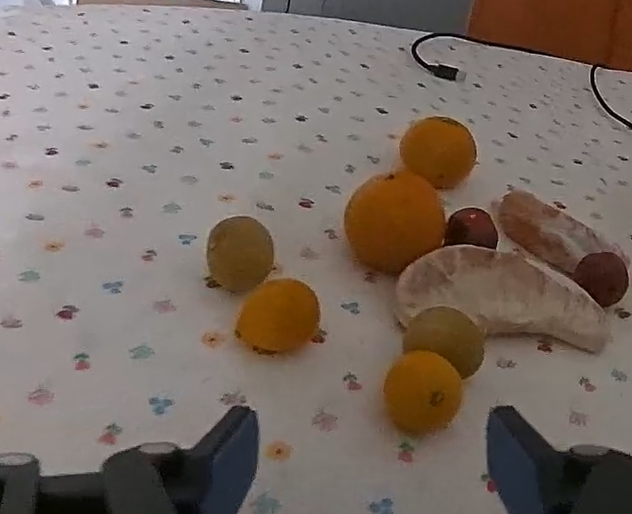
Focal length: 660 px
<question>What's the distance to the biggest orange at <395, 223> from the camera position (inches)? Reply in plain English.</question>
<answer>By my estimate, the biggest orange at <395, 223> is 10 inches from the camera.</answer>
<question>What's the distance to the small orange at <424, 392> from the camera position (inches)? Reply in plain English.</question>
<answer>By my estimate, the small orange at <424, 392> is 8 inches from the camera.</answer>
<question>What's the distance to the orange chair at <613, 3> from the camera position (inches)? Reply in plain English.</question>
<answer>By my estimate, the orange chair at <613, 3> is 31 inches from the camera.</answer>
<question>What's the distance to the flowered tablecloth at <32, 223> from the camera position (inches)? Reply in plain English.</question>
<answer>By my estimate, the flowered tablecloth at <32, 223> is 10 inches from the camera.</answer>
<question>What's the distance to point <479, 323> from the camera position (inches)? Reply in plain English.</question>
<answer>By my estimate, point <479, 323> is 9 inches from the camera.</answer>
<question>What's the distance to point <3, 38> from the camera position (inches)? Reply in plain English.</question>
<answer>By my estimate, point <3, 38> is 17 inches from the camera.</answer>
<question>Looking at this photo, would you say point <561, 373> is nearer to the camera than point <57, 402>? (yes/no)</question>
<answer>No.</answer>
